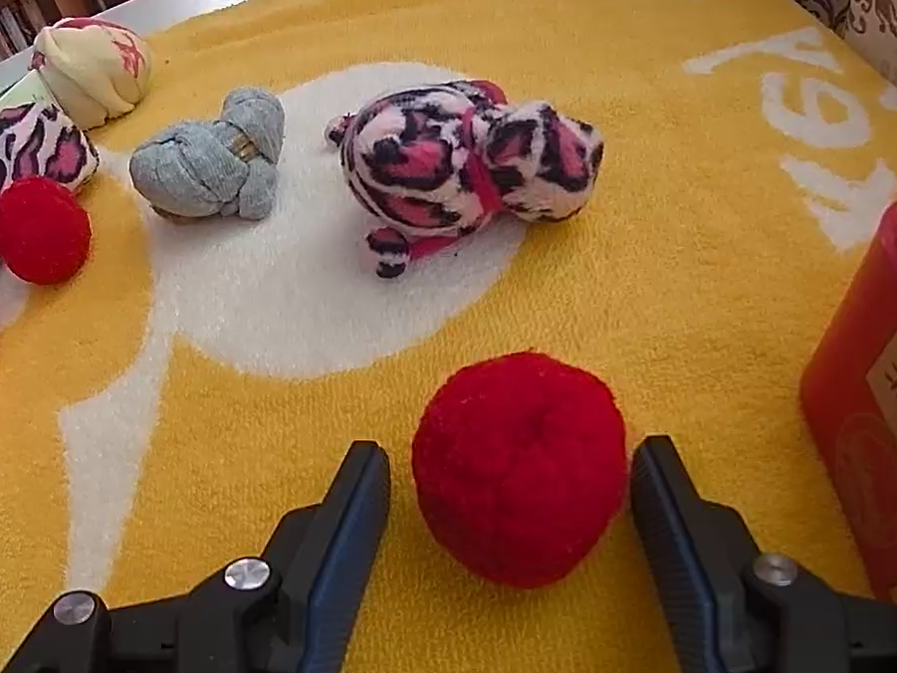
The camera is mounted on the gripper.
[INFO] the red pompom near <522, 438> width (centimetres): 3.6
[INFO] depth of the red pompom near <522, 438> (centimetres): 9.4
